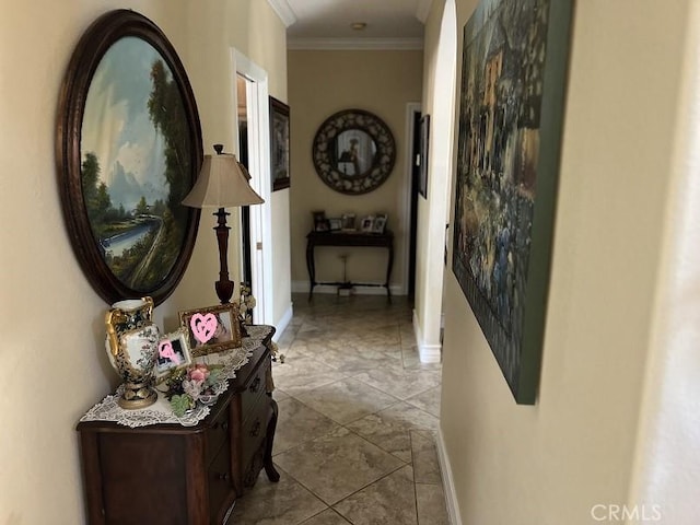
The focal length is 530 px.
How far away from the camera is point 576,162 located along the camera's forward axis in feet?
3.02

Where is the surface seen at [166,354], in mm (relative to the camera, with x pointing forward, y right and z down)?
(1773, -616, 311)

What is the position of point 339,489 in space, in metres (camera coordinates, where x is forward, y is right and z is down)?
(2.49, -0.05, 1.07)

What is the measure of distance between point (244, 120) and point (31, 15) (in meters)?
2.52

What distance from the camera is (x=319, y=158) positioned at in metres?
5.72

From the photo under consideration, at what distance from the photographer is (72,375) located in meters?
1.56

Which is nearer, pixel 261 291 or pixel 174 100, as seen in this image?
pixel 174 100

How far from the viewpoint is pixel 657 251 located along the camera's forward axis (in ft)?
2.07

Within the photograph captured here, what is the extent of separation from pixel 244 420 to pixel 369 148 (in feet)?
13.6

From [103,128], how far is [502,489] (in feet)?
5.16

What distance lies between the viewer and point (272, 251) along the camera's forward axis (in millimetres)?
4105

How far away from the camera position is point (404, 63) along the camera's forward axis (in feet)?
18.1

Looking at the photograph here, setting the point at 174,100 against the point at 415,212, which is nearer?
the point at 174,100

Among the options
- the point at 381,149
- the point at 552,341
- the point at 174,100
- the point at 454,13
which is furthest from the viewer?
the point at 381,149

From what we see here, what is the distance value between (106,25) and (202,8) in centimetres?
104

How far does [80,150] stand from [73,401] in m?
0.74

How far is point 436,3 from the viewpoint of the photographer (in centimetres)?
363

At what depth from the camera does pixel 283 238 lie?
15.0 feet

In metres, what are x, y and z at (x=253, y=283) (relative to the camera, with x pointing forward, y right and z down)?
(4.03, -0.74, 0.16)

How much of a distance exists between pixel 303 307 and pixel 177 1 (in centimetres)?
354

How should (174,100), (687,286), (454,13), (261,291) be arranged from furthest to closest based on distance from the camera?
(261,291) > (454,13) > (174,100) > (687,286)

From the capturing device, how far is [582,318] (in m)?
0.88

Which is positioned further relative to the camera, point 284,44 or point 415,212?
point 415,212
